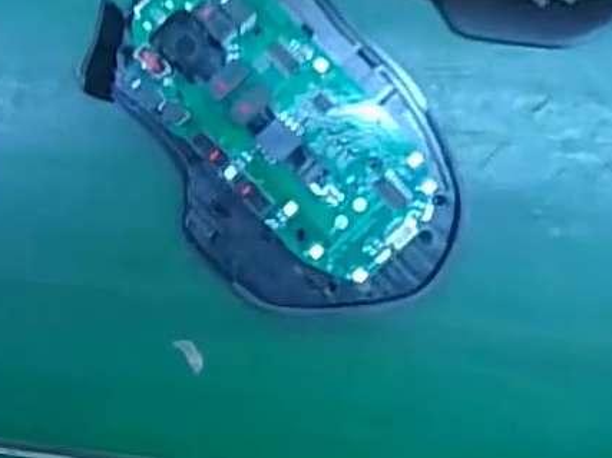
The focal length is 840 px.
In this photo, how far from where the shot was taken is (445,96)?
24.6 centimetres

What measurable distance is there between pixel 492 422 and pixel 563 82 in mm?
100

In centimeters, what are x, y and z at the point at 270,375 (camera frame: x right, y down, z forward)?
(-1.2, 4.2, 25.5)

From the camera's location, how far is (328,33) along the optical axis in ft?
0.78

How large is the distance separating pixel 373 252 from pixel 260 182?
0.121 ft

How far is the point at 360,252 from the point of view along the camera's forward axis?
242 millimetres

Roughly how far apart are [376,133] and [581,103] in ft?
0.19

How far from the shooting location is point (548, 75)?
0.25 metres

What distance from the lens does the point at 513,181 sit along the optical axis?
250mm

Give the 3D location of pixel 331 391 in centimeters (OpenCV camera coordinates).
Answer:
(0.6, 4.7, 26.0)

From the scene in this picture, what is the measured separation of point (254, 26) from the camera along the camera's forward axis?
23.2 centimetres

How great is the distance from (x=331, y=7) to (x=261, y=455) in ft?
0.43

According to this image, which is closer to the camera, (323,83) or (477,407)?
(323,83)

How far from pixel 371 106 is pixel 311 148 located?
0.067ft

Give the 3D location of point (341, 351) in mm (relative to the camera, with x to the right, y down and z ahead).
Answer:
(9, 35, 259)

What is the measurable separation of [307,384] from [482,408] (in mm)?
50

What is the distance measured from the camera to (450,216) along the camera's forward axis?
0.813 ft

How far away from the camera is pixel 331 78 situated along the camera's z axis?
237 millimetres

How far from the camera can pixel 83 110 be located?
0.24 meters

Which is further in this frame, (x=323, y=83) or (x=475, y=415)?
(x=475, y=415)
